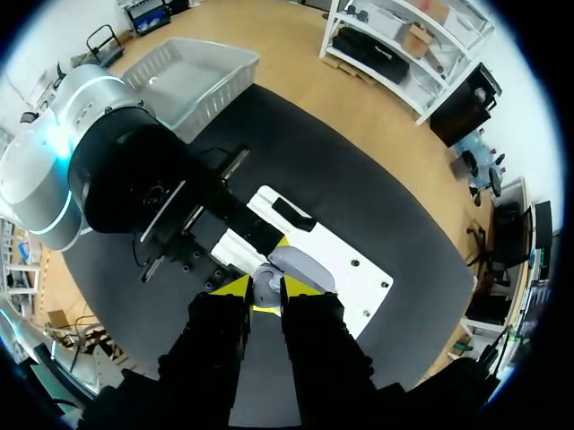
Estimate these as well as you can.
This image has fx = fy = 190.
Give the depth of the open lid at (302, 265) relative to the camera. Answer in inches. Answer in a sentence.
Seen from the camera, the open lid at (302, 265) lies at a depth of 4.7 inches.
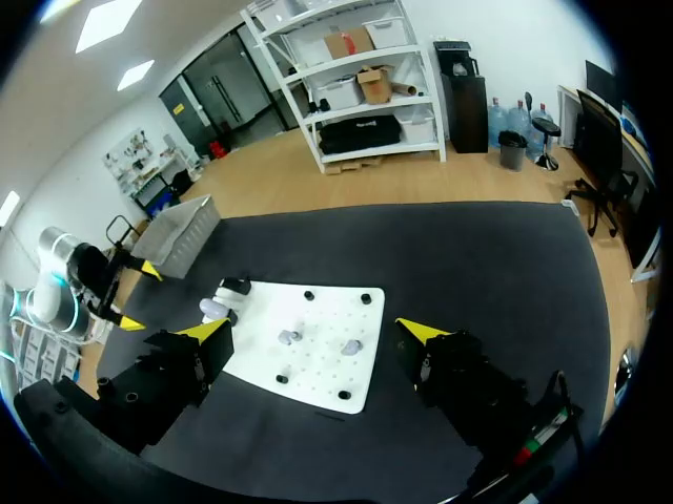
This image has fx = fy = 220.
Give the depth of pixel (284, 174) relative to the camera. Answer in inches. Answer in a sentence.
Seen from the camera, pixel (284, 174) lies at a depth of 92.0 inches.
